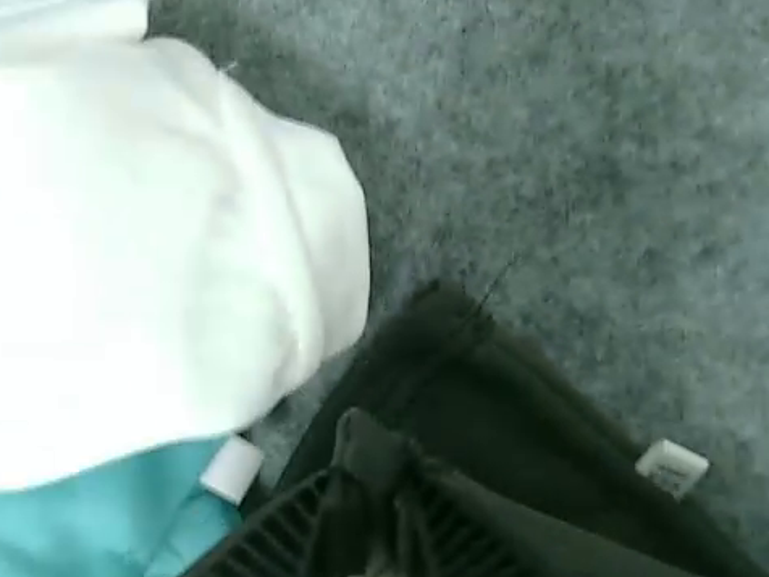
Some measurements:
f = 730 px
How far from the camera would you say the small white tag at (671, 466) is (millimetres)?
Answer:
About 199 millimetres
